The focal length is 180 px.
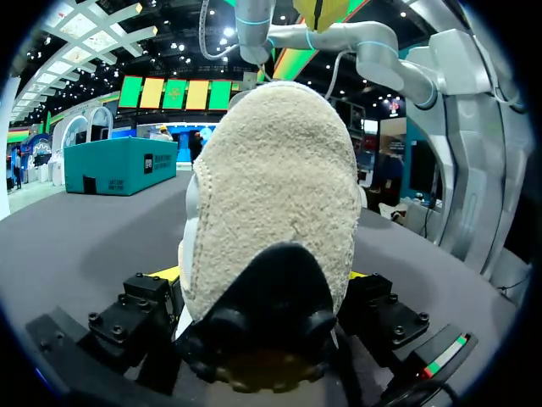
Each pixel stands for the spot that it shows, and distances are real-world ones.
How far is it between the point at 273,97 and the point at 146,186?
0.487 metres

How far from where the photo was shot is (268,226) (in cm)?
5.6

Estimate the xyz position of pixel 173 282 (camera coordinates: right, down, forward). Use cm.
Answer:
(-4.6, 3.9, 7.4)

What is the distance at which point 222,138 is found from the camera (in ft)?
0.204

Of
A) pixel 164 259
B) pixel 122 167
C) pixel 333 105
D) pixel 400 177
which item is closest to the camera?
pixel 164 259

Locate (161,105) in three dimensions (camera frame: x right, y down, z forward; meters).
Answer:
(-3.139, -2.938, 4.160)

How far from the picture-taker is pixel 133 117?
3.990 m

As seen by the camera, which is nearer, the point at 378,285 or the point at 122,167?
the point at 378,285

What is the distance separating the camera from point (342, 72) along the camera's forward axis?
3.620 meters

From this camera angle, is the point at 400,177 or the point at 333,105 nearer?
the point at 333,105

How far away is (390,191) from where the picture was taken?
10.406 feet

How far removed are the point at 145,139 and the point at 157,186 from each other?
148mm

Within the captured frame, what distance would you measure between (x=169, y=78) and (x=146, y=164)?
18.832ft

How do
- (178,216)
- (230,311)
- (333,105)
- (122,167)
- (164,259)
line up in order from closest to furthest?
(230,311) < (164,259) < (178,216) < (122,167) < (333,105)

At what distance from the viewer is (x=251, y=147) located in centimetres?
6.1

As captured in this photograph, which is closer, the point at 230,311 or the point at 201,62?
the point at 230,311

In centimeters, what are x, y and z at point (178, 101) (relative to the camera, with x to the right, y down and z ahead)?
(-258.2, -301.2, 424.3)

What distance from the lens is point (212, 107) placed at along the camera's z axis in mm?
4465

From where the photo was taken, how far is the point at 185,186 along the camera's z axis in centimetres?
49.8

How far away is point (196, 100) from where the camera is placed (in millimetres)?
4342

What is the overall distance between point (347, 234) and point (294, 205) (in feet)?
0.077

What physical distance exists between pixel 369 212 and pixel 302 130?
1.446ft

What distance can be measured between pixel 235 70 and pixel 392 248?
19.188 feet
